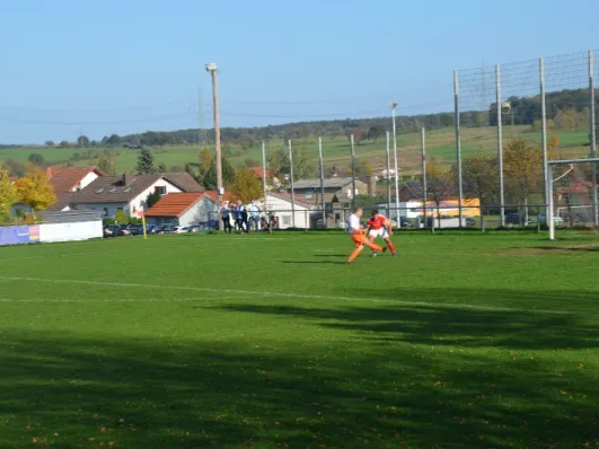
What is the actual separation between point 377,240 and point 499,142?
7909 millimetres

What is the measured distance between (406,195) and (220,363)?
45548 millimetres

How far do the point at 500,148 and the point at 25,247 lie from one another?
968 inches

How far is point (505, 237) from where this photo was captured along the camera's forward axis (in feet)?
110

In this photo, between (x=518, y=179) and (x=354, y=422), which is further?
(x=518, y=179)

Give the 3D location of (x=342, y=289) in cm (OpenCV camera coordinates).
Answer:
(95, 144, 1980)

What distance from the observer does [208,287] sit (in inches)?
864

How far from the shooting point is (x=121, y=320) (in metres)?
17.1

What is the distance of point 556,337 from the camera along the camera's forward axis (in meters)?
12.3

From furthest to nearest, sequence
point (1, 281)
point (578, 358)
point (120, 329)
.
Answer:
point (1, 281), point (120, 329), point (578, 358)

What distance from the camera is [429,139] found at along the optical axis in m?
74.9

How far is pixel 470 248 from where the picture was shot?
2894 cm

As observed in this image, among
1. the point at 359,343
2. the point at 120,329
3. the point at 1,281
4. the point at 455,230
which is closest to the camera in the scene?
the point at 359,343

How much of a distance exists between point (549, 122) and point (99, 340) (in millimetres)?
30563

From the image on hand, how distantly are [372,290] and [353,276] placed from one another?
3.01 meters

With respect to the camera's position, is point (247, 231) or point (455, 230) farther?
point (247, 231)

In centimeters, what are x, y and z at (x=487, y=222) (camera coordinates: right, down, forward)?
(824, -7, 3895)

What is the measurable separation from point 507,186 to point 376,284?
2093 cm

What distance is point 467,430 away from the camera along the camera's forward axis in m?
7.75

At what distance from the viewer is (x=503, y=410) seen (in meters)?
8.37

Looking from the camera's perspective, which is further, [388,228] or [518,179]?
[518,179]

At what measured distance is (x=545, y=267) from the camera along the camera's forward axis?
71.6 feet

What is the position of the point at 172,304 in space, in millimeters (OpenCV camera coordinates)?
(-2775, 1731, 19344)
